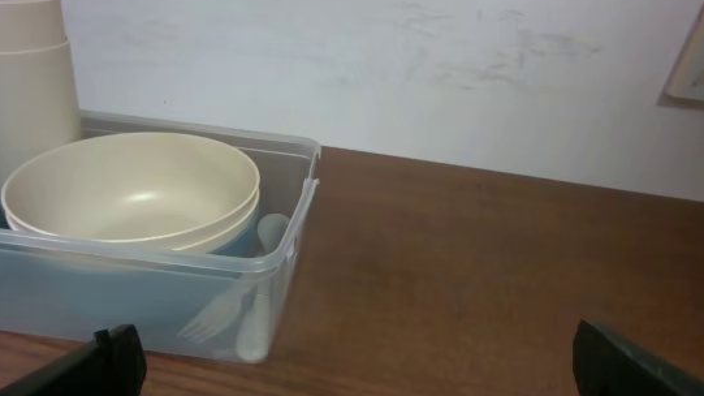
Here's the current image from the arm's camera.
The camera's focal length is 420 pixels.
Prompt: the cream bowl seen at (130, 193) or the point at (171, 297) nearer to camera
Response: point at (171, 297)

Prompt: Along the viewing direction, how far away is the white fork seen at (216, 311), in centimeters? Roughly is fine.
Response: 26

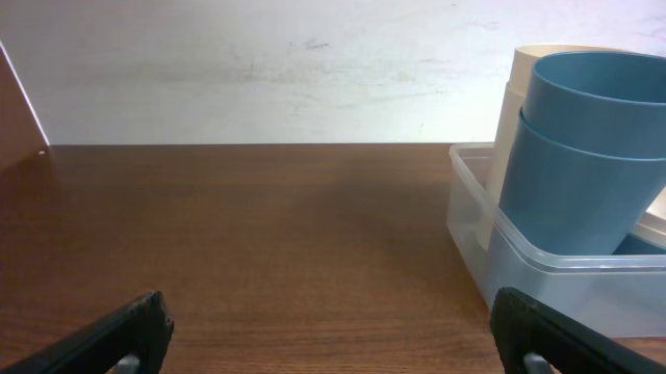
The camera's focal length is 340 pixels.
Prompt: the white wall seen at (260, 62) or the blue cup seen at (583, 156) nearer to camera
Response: blue cup

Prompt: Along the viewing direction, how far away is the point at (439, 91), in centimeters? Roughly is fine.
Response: 59

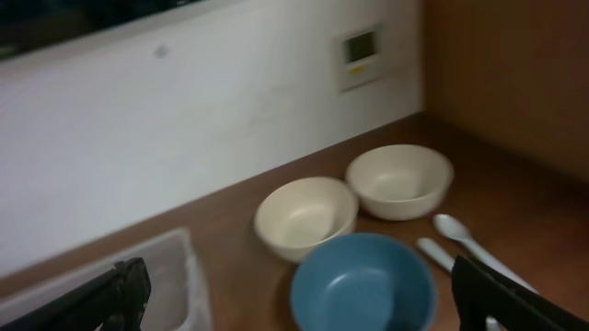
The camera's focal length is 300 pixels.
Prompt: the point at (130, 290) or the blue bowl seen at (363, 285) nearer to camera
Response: point at (130, 290)

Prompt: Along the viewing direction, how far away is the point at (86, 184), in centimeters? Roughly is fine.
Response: 64

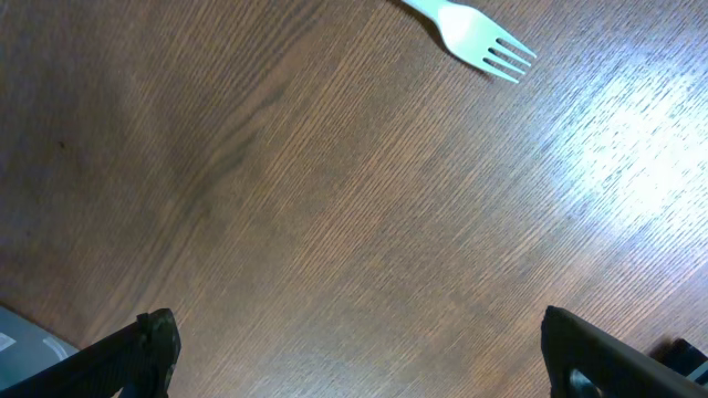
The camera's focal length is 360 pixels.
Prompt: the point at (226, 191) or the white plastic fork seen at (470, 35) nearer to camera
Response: white plastic fork seen at (470, 35)

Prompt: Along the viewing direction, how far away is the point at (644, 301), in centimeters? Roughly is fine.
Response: 24

